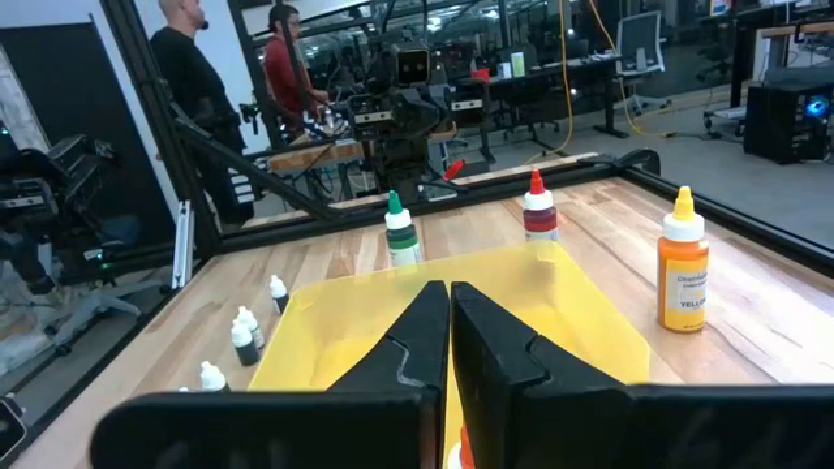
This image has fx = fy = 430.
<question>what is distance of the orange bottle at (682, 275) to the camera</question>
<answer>32.8cm</answer>
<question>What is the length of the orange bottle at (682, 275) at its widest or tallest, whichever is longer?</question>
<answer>12.0cm</answer>
